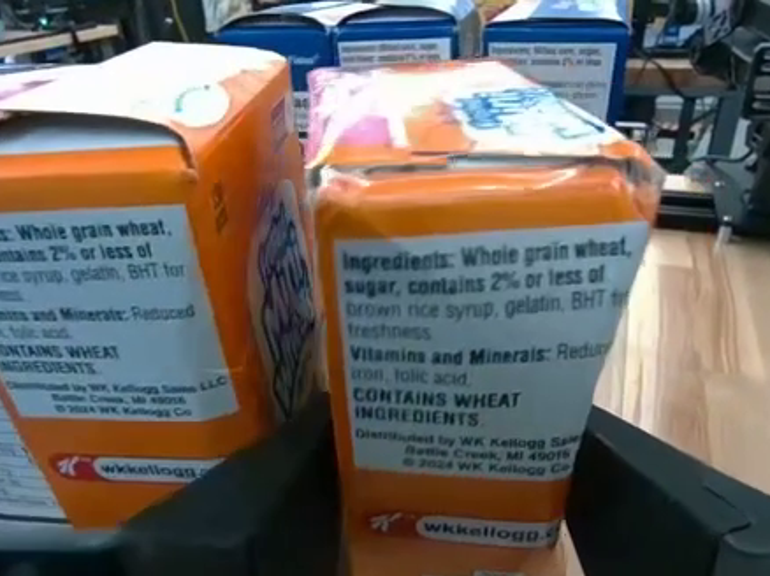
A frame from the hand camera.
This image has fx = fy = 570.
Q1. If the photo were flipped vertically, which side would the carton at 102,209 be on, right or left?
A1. left

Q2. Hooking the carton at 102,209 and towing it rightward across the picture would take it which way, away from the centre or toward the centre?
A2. toward the centre

